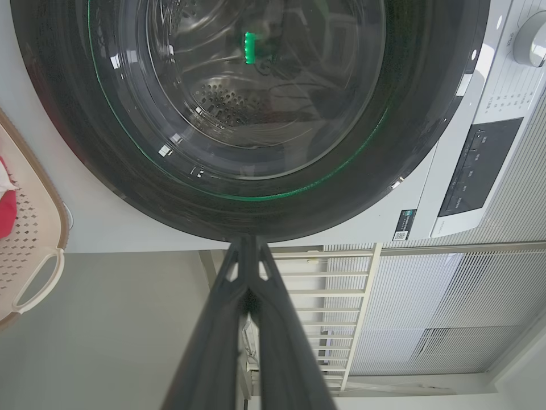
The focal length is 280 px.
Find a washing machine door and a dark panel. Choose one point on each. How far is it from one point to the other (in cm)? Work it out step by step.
Washing machine door: at (418, 114), depth ≈ 31.5 cm
Dark panel: at (478, 165), depth ≈ 40.6 cm
Gap in the image plane ≈ 15.6 cm
Depth gap = 40.6 - 31.5 = 9.1 cm
Straight-line distance = √(gap in the image plane² + depth gap²) = √(15.6² + 9.1²) = 18.1 cm
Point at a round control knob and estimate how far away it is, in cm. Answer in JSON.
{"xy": [538, 35], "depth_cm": 28.9}
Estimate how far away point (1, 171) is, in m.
0.400
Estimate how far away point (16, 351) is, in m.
0.505
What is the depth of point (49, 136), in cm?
40.4
